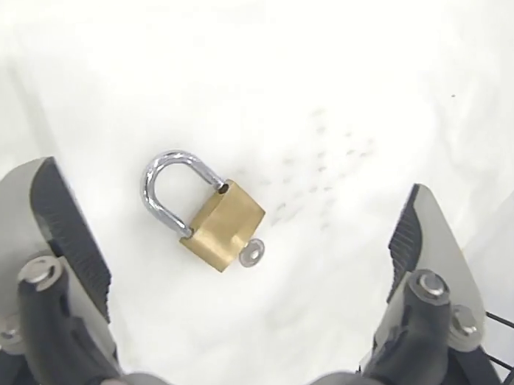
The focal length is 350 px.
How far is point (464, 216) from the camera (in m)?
0.43
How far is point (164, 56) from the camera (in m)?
0.18
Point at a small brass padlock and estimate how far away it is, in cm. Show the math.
Location: (220, 234)
Opposite edges: (181, 242), (229, 180)
Span in the image = √((229 - 181)² + (242 - 180)²) = 78 px
Actual span ≈ 4.5 cm
Depth = focal length × actual span / span in the image = 350 × 4.5 / 78 = 20.2 cm
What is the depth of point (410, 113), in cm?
30.8
